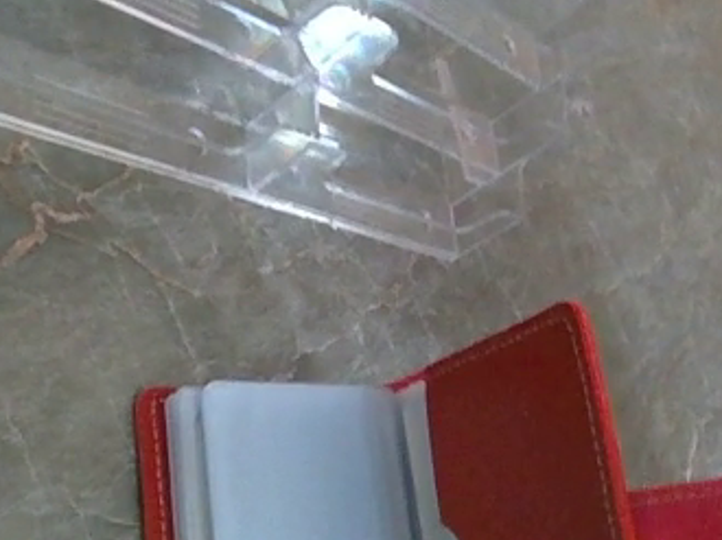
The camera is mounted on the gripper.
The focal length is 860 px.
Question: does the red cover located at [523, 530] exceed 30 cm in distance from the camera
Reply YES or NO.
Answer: NO.

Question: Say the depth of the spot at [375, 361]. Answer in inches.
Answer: About 10.5 in.

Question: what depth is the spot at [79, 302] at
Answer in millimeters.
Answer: About 197 mm.

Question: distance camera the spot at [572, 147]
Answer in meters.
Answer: About 0.420 m.

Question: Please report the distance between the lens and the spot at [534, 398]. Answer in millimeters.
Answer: About 187 mm.

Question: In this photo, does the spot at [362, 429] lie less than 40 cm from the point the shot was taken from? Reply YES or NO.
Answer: YES.

